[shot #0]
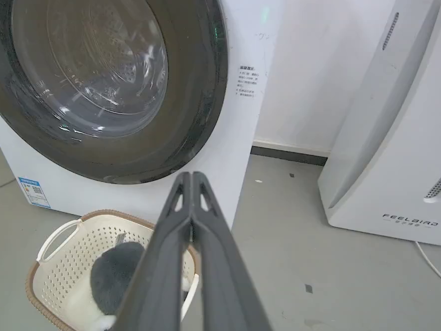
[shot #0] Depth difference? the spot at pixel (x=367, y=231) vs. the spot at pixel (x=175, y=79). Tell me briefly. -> Looks like 0.407 m.
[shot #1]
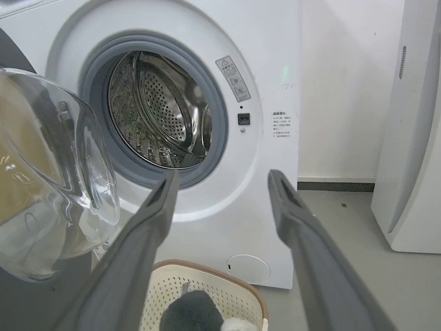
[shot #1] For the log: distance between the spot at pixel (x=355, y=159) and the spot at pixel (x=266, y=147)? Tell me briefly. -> Roughly 0.652 m.
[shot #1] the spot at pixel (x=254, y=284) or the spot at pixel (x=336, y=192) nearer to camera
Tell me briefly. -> The nearer one is the spot at pixel (x=254, y=284).
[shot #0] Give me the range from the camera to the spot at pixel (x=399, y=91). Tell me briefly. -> 0.553 m from the camera.
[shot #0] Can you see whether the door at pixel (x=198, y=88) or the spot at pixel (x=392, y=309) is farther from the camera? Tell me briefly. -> The spot at pixel (x=392, y=309) is the more distant one.
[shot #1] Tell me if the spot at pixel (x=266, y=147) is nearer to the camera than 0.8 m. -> yes
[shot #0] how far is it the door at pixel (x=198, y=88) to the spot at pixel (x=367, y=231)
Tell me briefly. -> My estimate is 0.698 m.
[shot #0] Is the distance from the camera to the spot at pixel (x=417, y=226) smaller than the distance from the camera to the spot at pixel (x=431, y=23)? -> no
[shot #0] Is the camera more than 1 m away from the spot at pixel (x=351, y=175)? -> no
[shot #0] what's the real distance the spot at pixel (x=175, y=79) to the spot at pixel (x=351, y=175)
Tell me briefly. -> Somewhere around 0.562 m.
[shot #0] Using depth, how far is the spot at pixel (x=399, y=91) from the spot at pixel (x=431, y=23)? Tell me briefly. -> I'd say 0.132 m.
